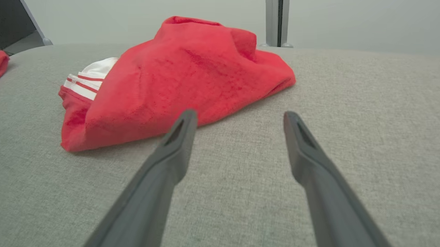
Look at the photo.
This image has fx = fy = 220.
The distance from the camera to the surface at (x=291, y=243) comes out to 143 mm.
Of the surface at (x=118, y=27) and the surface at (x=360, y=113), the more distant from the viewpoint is the surface at (x=118, y=27).
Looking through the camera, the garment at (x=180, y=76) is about 207 mm away.
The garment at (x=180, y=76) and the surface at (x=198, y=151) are 71 mm apart.
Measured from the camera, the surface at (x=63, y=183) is 206 mm away.
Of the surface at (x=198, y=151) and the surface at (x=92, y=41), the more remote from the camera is the surface at (x=92, y=41).
